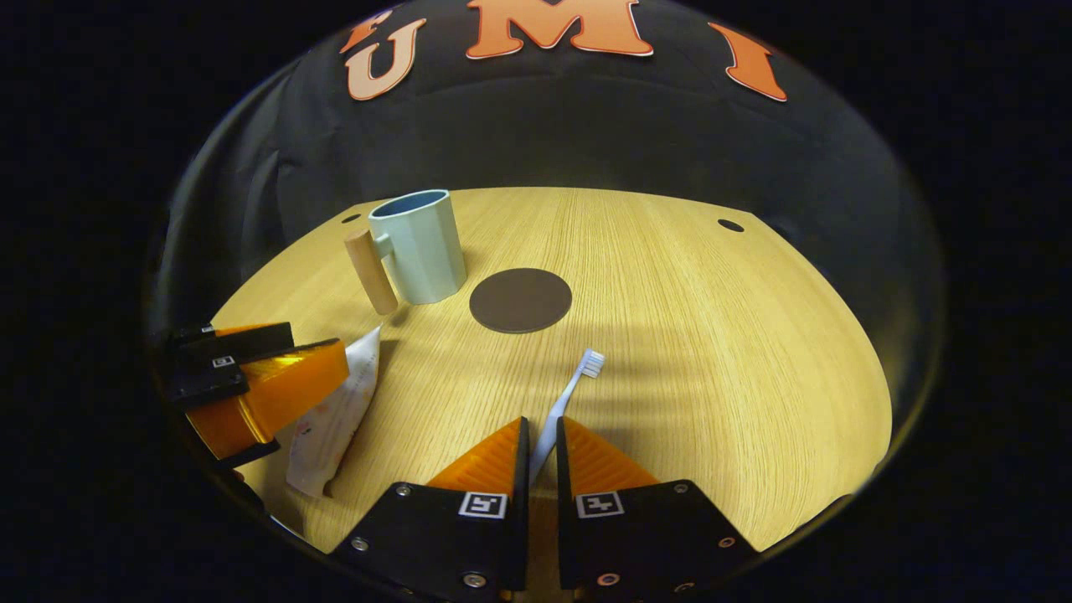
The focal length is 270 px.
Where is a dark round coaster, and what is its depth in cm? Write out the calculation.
Location: (523, 298)
Opposite edges: (470, 300), (571, 300)
Span in pixels = 571 - 470 = 101 px
True span ≈ 8.9 cm
Distance from the camera = focal length · true span / span in pixels = 270 · 8.9 / 101 = 23.8 cm
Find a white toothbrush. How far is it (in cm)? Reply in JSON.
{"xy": [590, 367], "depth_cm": 17.4}
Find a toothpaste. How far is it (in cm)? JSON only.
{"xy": [347, 409], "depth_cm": 13.2}
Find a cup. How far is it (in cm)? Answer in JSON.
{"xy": [407, 239], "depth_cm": 18.7}
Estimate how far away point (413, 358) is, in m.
0.19
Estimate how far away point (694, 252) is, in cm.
29.4
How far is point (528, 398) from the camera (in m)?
0.16
